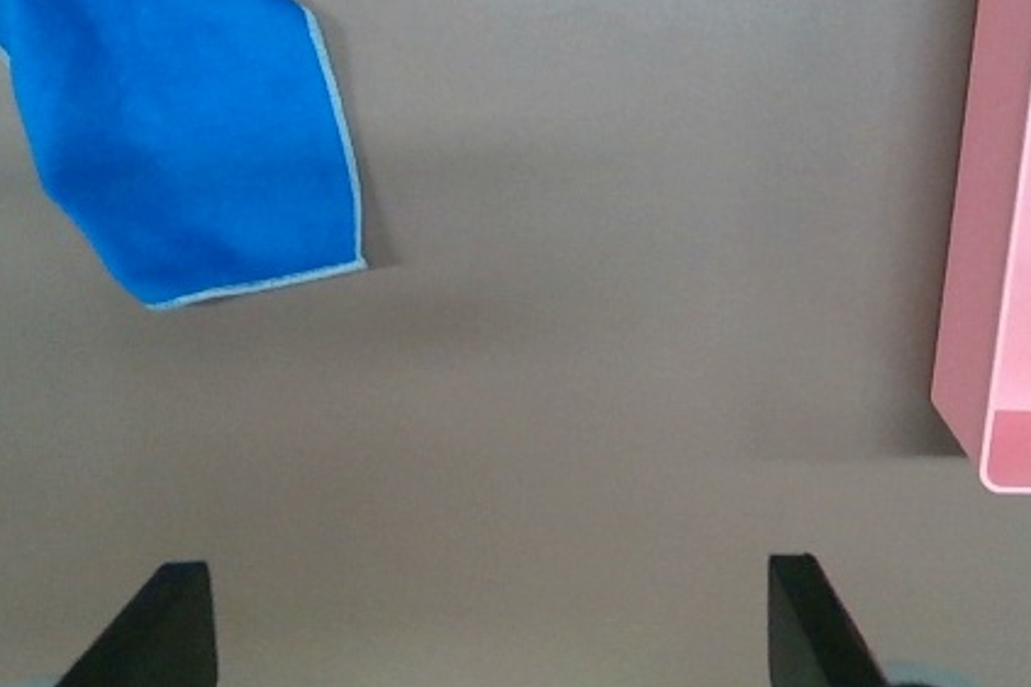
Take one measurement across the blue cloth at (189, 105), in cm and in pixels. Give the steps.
True span ≈ 18.9 cm
Edge pixels: (30, 145), (330, 70)
Apparent span = √((330 - 30)² + (145 - 70)²) = 309 px
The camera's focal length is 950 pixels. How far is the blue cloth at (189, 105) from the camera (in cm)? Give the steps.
Distance from the camera = focal length × true span / apparent span = 950 × 18.9 / 309 = 58.1 cm
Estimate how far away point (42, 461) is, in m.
0.657
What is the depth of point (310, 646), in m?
0.687
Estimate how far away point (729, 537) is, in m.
0.667
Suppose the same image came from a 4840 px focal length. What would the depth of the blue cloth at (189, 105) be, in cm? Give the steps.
Distance from the camera = focal length × true span / apparent span = 4840 × 18.9 / 309 = 296.0 cm
